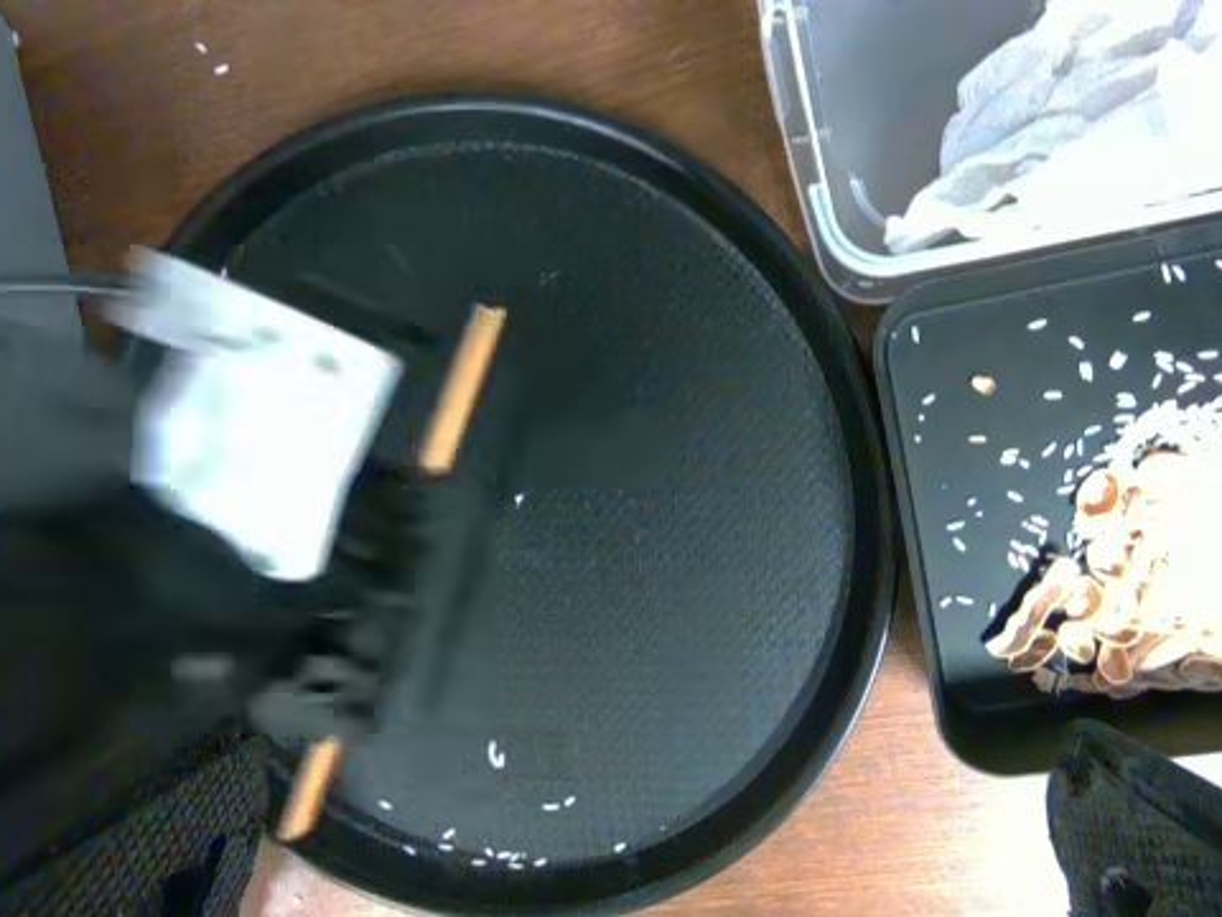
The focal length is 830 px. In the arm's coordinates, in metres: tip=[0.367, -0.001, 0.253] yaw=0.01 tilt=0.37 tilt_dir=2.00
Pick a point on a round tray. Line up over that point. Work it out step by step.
Round tray: pixel (673, 640)
Spot straight below the gripper: (751, 482)
Error right in the picture ≈ -0.034 m
Error up in the picture ≈ -0.071 m
Picture right, in the arm's axes = (cos(yaw), sin(yaw)) = (cos(0.01), sin(0.01)) = (1.000, 0.010)
Picture up, in the arm's axes = (-sin(yaw), cos(yaw)) = (-0.010, 1.000)
Move = error right × picture right + error up × picture up = -0.034 × (1.000, 0.010) + (-0.071) × (-0.010, 1.000) = (-0.033, -0.071) m
New position = tip + move = (0.367, -0.001) + (-0.033, -0.071) = (0.334, -0.072) m
Distance to move = √((-0.033)² + (-0.071)²) = 0.078 m
Already lined up (within 0.02 m)? 0.078 ≥ 0.02, so no
